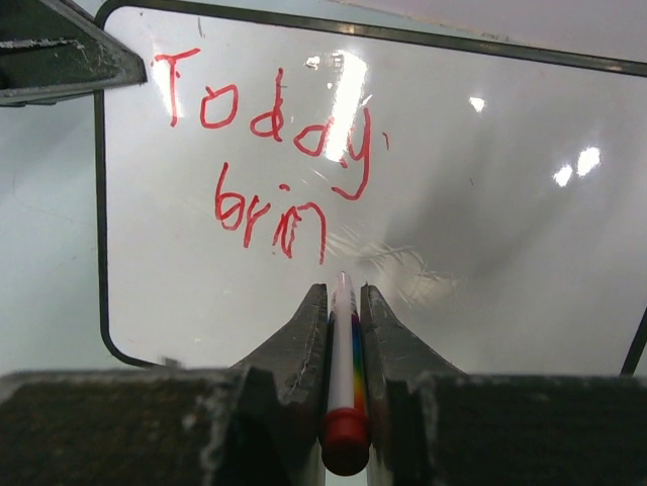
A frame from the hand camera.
So how far away from us is the red marker at pixel [343, 344] in this picture?
(A) 102 mm (B) 47 mm (C) 22 mm
(A) 102 mm
So how far away from us is pixel [74, 361] in this picture?
(A) 432 mm (B) 306 mm
(B) 306 mm
So how far away from us is pixel [534, 25] in this picture?
(A) 181 mm (B) 120 mm (C) 79 mm (D) 275 mm
(A) 181 mm
So how far away from us is pixel [621, 232] in this picture?
(A) 93 mm (B) 189 mm (C) 46 mm (D) 23 mm
(B) 189 mm
